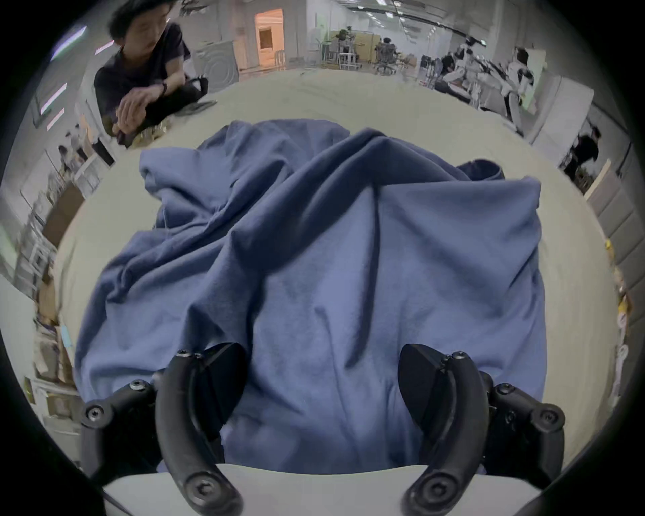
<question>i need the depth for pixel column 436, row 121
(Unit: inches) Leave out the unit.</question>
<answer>10.7</answer>
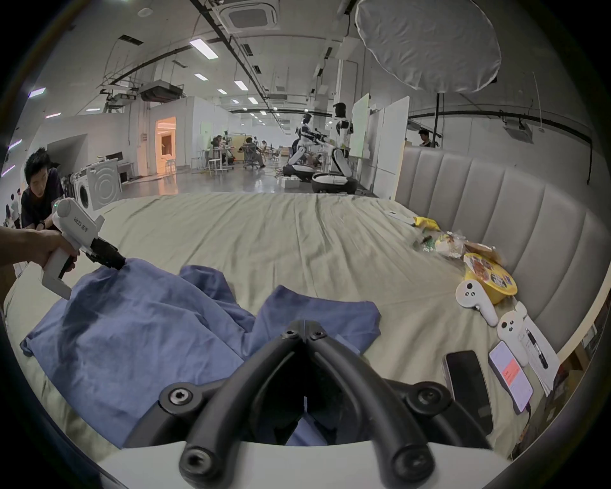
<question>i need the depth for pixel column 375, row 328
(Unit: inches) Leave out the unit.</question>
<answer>9.6</answer>
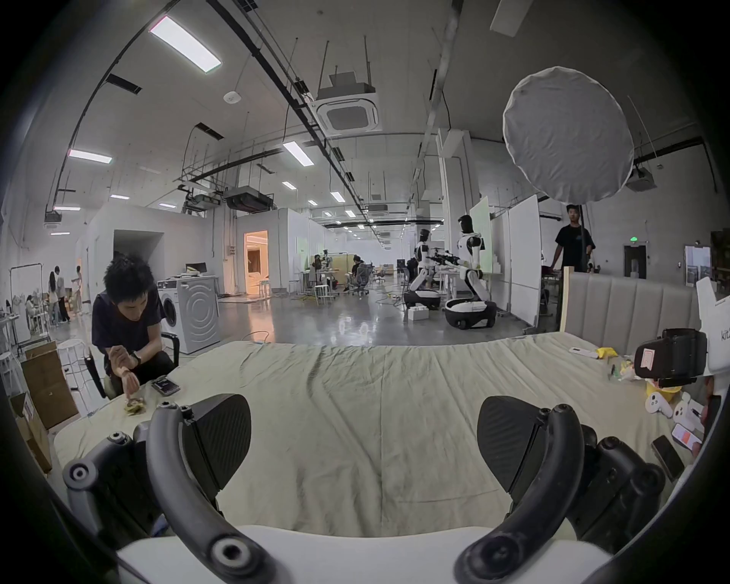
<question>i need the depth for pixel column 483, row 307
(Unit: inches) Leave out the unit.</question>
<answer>103.4</answer>
